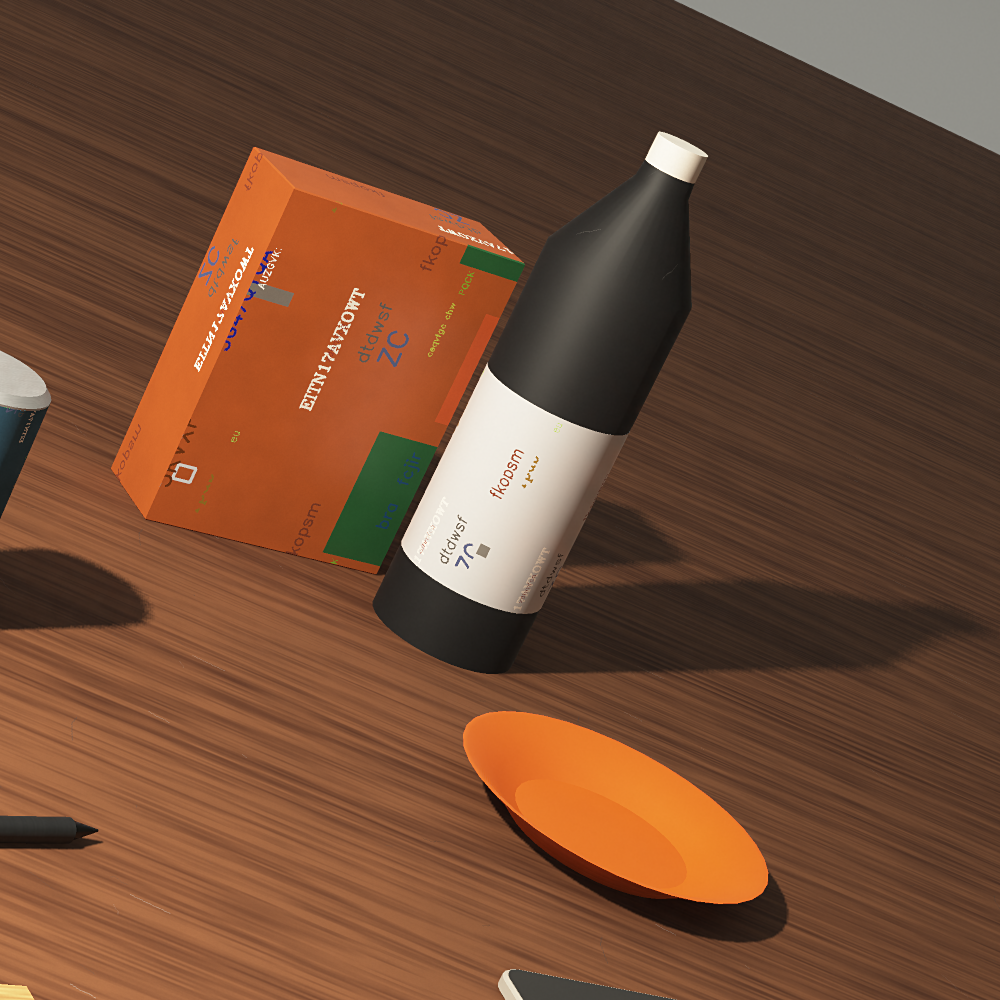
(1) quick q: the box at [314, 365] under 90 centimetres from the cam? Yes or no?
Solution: No
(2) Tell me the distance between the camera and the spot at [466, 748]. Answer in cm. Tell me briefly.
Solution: About 134 centimetres.
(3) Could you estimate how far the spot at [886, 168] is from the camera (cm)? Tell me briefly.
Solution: About 456 centimetres from the camera.
